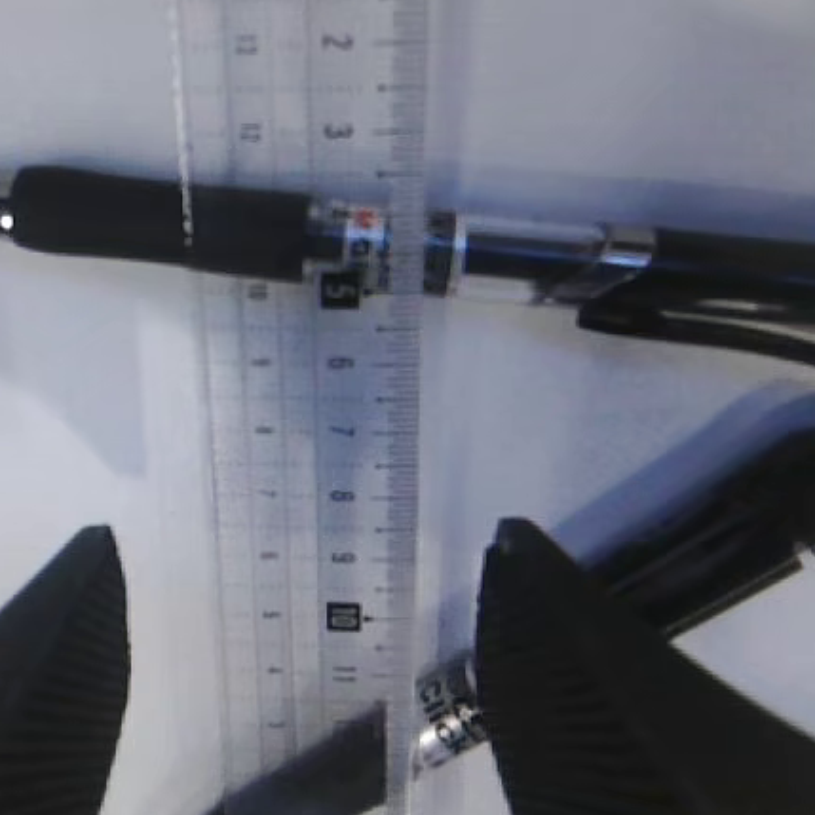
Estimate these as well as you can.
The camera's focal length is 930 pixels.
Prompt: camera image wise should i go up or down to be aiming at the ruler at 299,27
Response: Up.

